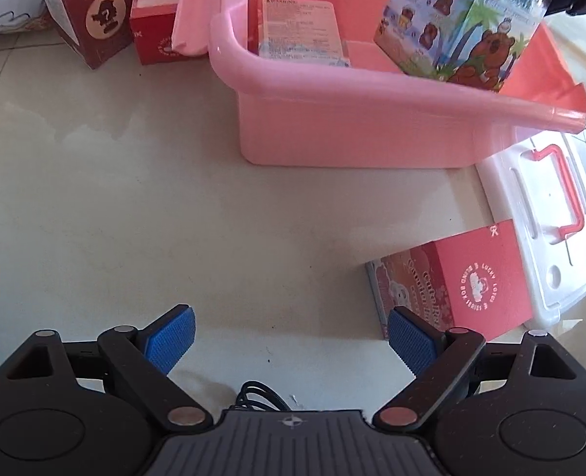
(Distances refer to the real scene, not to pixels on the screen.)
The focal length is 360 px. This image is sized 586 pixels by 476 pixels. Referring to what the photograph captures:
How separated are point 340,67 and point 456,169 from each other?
0.796 ft

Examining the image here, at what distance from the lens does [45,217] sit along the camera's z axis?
0.856 feet

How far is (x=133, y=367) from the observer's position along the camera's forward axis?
0.250 feet

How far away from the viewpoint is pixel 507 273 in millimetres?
202

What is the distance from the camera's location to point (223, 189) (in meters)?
0.29

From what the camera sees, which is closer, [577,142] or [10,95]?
[10,95]

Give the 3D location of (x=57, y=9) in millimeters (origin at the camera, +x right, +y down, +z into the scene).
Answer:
(-205, -196, 217)

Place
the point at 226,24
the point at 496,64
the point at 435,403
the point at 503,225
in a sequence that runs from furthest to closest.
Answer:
the point at 503,225 > the point at 496,64 > the point at 226,24 > the point at 435,403

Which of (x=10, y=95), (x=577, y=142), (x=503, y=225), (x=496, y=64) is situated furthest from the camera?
(x=577, y=142)

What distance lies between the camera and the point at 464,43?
16.3cm

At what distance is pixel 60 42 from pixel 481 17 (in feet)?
1.29

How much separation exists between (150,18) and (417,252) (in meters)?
0.27

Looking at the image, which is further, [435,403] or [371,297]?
[371,297]

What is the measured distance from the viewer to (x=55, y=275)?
10.02 inches

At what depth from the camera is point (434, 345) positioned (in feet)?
0.34

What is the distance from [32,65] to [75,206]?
182 millimetres

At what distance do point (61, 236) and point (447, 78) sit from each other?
312mm

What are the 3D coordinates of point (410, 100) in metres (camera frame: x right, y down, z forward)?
(0.056, -0.065, 0.158)

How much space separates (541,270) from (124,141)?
43.3 cm

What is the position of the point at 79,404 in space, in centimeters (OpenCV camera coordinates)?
(-4.3, 3.4, 5.8)

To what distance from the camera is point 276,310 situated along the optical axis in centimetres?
28.4

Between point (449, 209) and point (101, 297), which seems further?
point (449, 209)

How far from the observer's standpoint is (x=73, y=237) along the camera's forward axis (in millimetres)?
263
